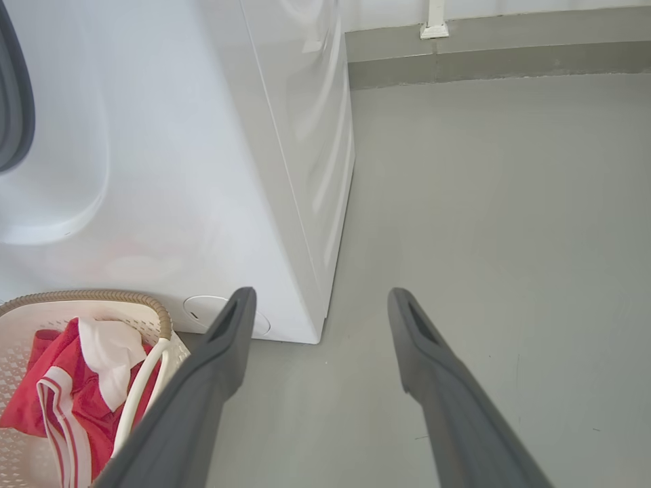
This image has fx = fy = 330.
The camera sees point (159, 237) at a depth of 28.4 cm.
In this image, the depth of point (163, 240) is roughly 28.9 cm.
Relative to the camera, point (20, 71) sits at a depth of 19.8 cm.
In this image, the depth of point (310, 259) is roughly 35.0 cm.
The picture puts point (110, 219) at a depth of 27.4 cm.
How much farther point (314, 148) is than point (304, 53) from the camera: 5.1 cm.
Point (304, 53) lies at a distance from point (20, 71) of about 20.6 cm.
